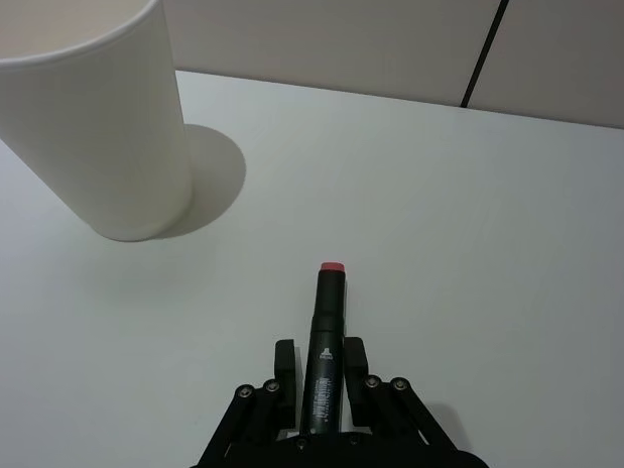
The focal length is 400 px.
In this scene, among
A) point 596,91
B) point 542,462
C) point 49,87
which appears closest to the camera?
point 49,87

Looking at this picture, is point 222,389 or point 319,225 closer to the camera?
point 222,389

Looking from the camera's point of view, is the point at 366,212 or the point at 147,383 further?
the point at 366,212

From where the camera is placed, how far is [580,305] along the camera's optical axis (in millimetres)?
208

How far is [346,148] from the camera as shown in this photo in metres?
0.260

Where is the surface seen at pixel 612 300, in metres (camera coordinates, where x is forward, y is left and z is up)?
(0.210, -0.160, -0.035)

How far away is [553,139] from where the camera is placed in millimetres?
267

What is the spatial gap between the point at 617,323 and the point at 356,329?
13.5cm

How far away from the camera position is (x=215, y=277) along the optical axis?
0.213 metres

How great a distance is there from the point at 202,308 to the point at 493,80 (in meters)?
0.239

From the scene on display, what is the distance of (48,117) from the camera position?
0.472 feet

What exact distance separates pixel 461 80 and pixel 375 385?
8.73 inches

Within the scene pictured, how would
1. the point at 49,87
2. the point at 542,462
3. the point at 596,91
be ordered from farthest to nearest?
the point at 596,91, the point at 542,462, the point at 49,87

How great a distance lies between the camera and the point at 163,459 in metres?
0.168

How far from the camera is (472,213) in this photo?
0.777 ft

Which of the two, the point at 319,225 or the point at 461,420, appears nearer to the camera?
the point at 461,420

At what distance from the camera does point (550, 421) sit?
0.177 meters

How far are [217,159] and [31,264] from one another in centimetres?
12.0

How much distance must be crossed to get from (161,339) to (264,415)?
8.4cm

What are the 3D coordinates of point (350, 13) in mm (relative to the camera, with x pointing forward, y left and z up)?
(250, -24, 139)

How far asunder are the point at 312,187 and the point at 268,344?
0.326 ft

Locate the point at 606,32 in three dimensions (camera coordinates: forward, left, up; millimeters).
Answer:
(230, -170, 116)

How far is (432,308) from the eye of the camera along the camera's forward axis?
0.206 m
